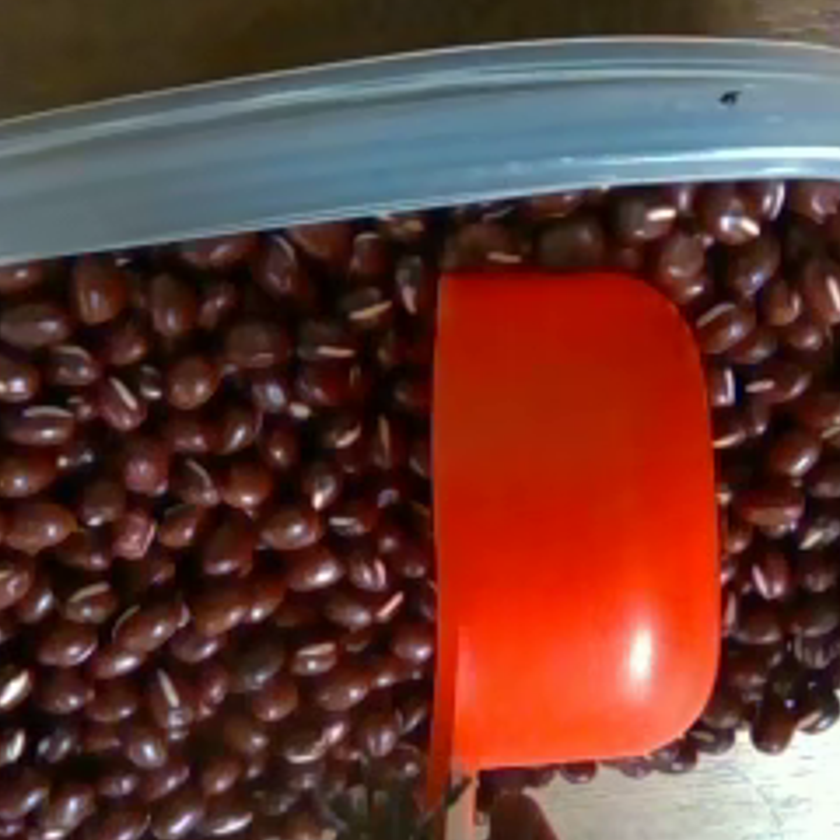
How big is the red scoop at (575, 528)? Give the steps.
Actual size ≈ 5.0 cm
Edge pixels: (575, 278), (575, 757)
Size in the image = 757 − 278 = 479 px
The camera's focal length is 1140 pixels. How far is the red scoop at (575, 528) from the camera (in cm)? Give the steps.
Distance = focal length × actual size ÷ size in the image = 1140 × 5.0 ÷ 479 = 11.9 cm
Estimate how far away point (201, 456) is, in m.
0.131
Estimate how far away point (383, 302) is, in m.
0.127
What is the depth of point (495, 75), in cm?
9.7
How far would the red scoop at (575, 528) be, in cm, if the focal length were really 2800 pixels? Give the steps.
Distance = focal length × actual size ÷ size in the image = 2800 × 5.0 ÷ 479 = 29.2 cm
